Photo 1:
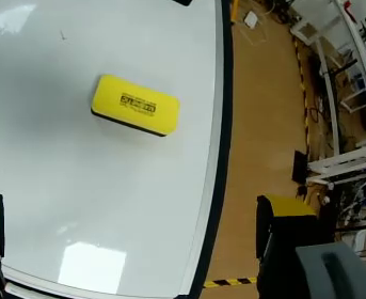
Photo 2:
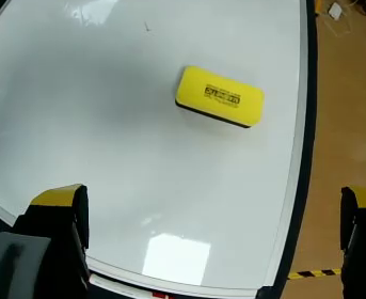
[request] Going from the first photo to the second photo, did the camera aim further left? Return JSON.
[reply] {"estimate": "yes"}
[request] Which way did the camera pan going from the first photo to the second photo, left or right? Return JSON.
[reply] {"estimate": "left"}
